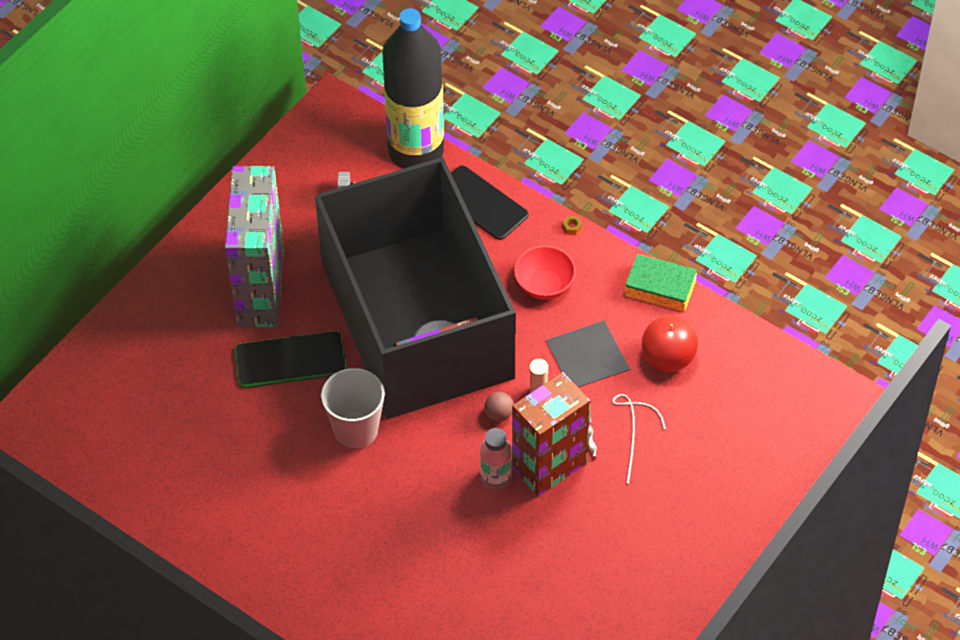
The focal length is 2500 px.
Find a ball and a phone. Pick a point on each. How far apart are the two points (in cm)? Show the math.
Ball: at (498, 406), depth ~ 359.9 cm
Phone: at (289, 359), depth ~ 368.6 cm
Difference across the image ~ 31.4 cm
Depth difference = 368.6 - 359.9 = 8.7 cm
Total distance = sqrt(difference across the image**2 + depth difference**2) = sqrt(31.4**2 + 8.7**2) = 32.6 cm
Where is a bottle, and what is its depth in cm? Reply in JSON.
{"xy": [495, 459], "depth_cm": 350.3}
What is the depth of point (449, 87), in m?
4.955
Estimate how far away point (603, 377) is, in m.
3.671
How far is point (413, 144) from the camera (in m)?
3.841
